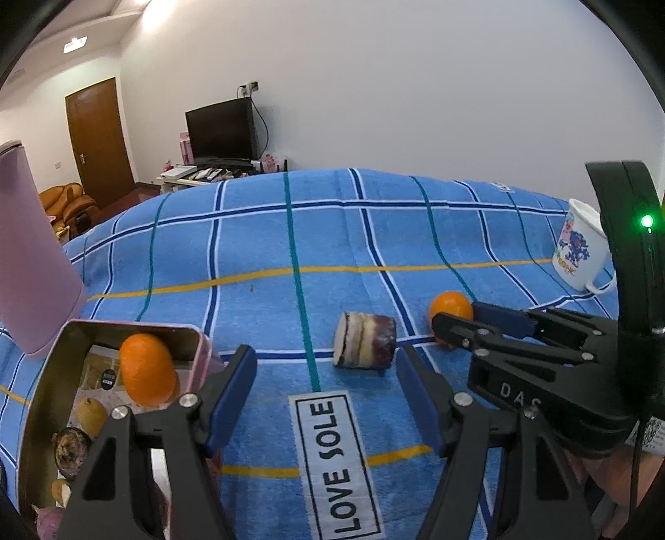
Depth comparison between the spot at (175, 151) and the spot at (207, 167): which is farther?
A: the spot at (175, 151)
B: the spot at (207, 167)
A
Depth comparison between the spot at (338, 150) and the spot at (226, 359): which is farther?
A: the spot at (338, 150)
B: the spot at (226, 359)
A
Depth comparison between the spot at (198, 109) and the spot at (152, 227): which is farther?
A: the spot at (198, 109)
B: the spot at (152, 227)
A
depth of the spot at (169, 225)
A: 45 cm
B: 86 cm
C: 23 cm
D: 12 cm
C
